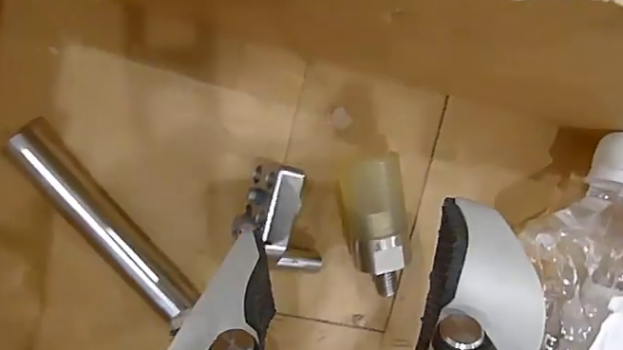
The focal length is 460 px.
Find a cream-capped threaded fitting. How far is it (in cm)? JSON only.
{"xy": [371, 211], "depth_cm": 17.6}
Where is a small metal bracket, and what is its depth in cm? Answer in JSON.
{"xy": [281, 207], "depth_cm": 16.8}
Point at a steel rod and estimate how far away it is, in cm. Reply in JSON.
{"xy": [95, 211], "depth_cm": 16.8}
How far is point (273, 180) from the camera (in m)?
0.17
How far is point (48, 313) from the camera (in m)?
0.18
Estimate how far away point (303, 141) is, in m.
0.18
